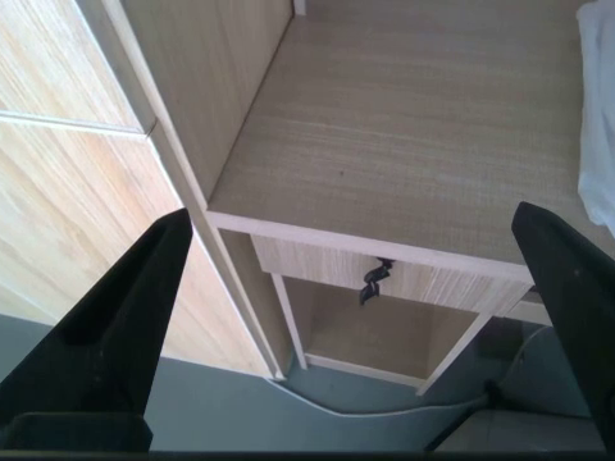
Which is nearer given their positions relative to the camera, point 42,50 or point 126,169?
point 42,50

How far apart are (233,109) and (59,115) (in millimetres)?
166

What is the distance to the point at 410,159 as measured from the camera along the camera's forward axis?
42.2 cm

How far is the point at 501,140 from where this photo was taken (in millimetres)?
431

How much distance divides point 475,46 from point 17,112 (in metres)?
0.479

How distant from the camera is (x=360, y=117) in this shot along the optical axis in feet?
1.492

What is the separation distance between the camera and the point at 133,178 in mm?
354

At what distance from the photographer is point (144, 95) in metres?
0.291

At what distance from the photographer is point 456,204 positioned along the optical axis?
391mm

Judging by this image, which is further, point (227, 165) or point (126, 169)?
point (227, 165)

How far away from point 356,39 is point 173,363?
86.7 cm

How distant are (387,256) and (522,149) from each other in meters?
0.182

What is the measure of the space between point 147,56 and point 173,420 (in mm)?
918

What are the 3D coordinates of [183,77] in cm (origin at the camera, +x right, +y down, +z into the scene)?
(-9.4, -11.7, 32.1)

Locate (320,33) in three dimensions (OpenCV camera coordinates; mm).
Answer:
(17, -251, 536)

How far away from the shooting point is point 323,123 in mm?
454

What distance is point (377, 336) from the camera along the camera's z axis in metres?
0.926

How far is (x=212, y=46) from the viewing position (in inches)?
14.12

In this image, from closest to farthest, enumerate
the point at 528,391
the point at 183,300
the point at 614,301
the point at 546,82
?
the point at 614,301, the point at 546,82, the point at 183,300, the point at 528,391

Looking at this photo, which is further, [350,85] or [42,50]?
[350,85]

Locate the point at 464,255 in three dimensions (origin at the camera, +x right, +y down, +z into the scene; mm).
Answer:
(137, 22, 363)

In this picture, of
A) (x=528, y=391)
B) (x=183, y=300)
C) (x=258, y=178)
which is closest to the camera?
(x=258, y=178)

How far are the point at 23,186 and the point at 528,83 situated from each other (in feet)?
1.786
